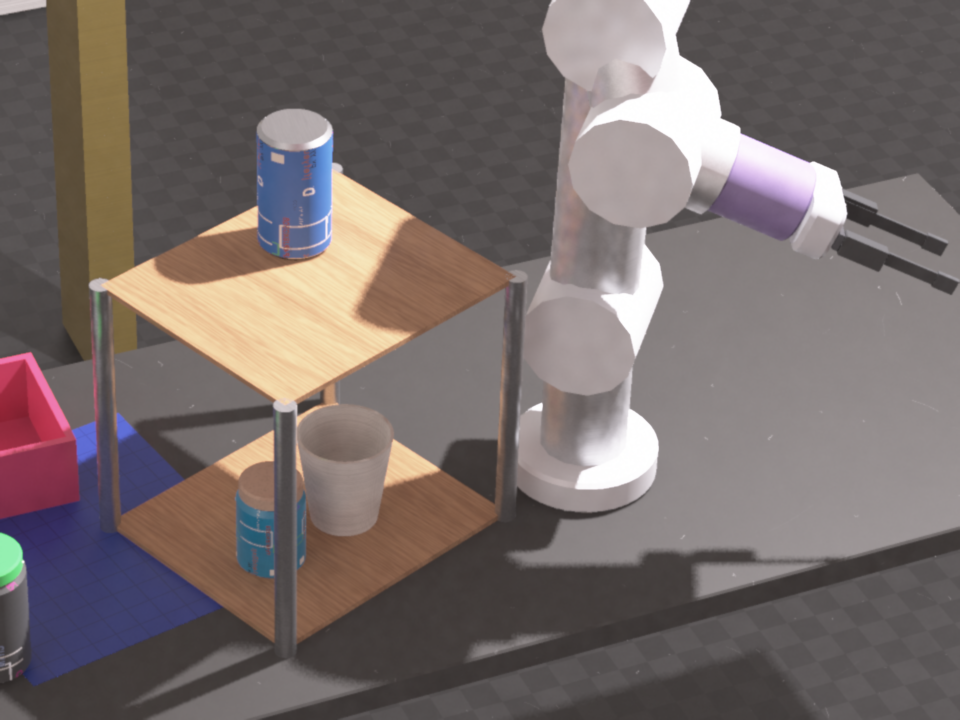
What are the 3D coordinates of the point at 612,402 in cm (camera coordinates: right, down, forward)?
(12.3, 3.9, 300.7)

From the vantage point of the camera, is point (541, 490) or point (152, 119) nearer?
point (541, 490)

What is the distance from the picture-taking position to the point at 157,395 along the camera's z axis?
3.17 m

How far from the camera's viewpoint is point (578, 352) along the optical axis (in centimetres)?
294.4

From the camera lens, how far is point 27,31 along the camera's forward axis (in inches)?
208.32

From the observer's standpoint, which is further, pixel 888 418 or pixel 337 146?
pixel 337 146

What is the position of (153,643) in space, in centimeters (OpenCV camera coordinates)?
(-28.9, 25.1, 287.2)

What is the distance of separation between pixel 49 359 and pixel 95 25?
0.57 m

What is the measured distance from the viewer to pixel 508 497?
9.869 ft

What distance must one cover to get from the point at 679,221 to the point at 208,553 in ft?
6.73

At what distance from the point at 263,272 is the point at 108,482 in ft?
0.84

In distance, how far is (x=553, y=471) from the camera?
3034 mm

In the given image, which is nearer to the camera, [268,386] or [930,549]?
[268,386]

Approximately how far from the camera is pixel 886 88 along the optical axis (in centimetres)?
523.8

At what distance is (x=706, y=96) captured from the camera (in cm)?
280.1

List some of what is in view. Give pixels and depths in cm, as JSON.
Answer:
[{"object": "cup", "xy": [344, 466], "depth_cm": 292.7}, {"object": "jar", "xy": [262, 520], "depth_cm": 289.3}]

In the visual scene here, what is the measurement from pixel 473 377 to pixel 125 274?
18.74 inches

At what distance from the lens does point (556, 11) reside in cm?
274.6
